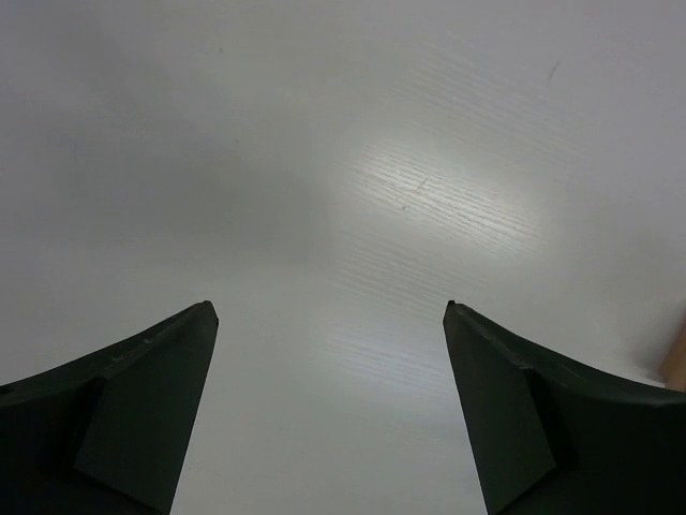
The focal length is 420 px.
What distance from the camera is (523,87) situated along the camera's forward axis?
27.6 centimetres

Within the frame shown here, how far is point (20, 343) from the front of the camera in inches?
11.09

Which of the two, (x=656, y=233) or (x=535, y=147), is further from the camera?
(x=656, y=233)

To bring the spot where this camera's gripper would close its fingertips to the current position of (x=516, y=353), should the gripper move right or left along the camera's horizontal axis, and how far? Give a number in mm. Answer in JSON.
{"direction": "right", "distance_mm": 44}

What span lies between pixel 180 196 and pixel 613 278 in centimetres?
32.7

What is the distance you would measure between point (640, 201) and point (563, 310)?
0.099 m

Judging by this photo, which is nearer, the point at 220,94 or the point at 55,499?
the point at 55,499

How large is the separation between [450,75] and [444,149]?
46 mm

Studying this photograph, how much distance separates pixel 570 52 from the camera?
273 mm

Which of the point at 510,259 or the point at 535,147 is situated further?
the point at 510,259

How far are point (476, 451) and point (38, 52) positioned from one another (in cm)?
29.6

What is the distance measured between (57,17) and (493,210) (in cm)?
29.2

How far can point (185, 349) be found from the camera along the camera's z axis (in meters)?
0.121

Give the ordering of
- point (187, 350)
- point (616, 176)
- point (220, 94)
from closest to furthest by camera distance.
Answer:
point (187, 350) → point (220, 94) → point (616, 176)

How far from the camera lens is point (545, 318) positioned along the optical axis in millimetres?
331

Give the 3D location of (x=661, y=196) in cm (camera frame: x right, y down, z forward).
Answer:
(23.7, -4.6, 31.3)

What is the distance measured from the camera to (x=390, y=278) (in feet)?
0.995

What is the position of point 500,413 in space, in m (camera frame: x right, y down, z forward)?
(0.035, 0.036, 0.097)

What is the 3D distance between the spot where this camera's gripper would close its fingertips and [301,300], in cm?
15.3

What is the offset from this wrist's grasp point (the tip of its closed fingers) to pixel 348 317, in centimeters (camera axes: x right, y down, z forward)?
(0.8, 2.5, 15.9)

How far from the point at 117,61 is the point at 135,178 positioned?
0.067m

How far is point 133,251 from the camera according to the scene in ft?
0.899

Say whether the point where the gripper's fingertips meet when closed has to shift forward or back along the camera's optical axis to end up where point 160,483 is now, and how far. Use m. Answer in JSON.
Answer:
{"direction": "back", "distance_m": 0.045}

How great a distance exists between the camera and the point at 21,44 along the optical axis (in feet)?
0.766

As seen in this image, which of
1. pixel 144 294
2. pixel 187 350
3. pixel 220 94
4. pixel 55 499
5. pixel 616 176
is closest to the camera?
pixel 55 499

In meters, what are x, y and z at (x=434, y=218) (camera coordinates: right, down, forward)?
(0.061, -0.028, 0.294)

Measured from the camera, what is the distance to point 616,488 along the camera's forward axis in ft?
0.197
